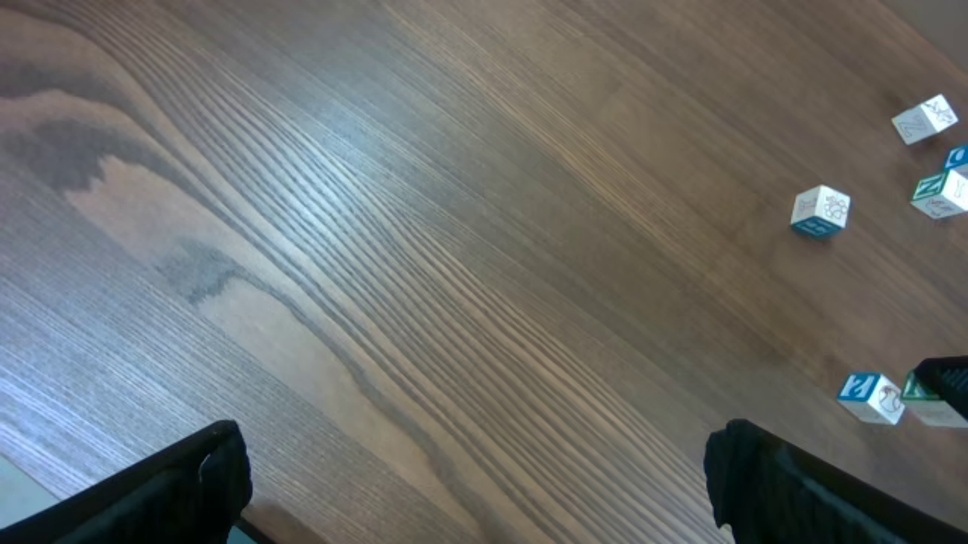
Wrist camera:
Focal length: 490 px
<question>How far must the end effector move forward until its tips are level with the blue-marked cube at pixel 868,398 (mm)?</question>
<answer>237</answer>
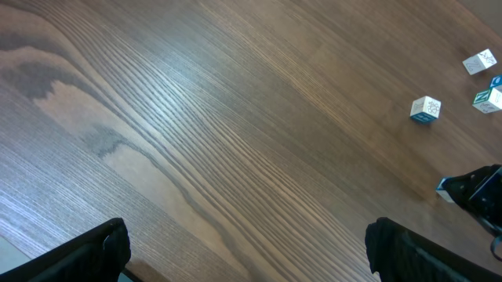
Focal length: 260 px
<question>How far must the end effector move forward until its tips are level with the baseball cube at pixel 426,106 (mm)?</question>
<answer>329</answer>
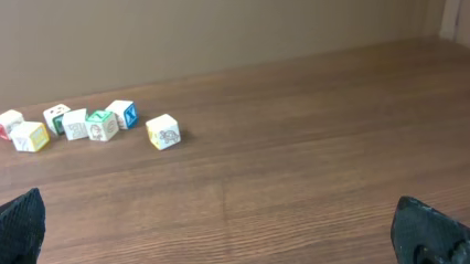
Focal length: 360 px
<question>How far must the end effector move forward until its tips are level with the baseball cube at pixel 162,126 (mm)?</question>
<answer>307</answer>
